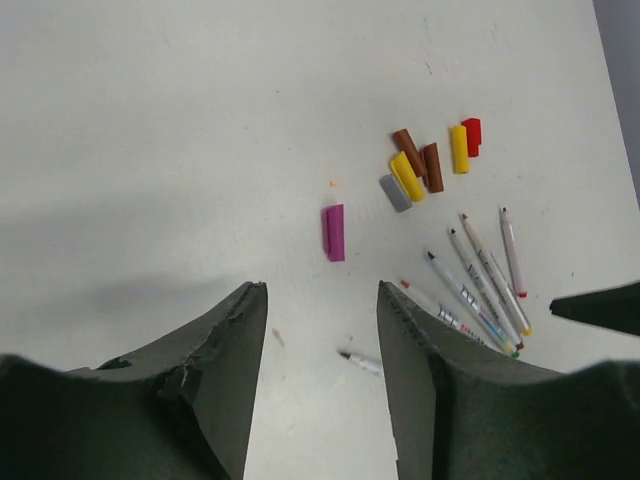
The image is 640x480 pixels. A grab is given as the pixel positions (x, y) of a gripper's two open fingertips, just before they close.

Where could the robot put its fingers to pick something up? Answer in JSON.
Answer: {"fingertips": [[389, 120], [425, 211]]}

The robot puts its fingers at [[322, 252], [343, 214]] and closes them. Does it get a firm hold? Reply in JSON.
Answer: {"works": false, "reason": "slips"}

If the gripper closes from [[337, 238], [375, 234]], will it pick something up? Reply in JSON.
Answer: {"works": false, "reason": "finger_hits_object"}

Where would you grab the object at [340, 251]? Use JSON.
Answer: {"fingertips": [[312, 232], [352, 233]]}

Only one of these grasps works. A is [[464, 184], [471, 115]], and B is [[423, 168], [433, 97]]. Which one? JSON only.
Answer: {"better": "A", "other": "misses"}

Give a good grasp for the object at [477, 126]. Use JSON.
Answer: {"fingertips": [[443, 146], [481, 148]]}

